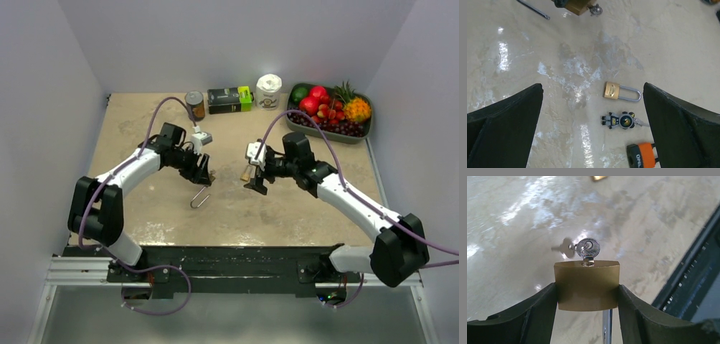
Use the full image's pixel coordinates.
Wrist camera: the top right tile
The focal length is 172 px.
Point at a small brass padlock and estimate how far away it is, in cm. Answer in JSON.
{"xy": [611, 90], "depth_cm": 31.4}
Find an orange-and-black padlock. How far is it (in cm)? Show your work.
Location: (641, 157)
Endpoints: (627, 155), (654, 155)
Apparent size = 654 - 627 = 27 px
True size: about 4.7 cm
Distance from the camera = focal length * true size / apparent size = 172 * 4.7 / 27 = 29.9 cm
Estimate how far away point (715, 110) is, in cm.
36.5
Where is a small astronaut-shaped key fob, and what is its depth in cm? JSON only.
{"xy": [621, 120], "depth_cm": 29.8}
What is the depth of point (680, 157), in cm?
8.5
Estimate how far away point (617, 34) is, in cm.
35.3
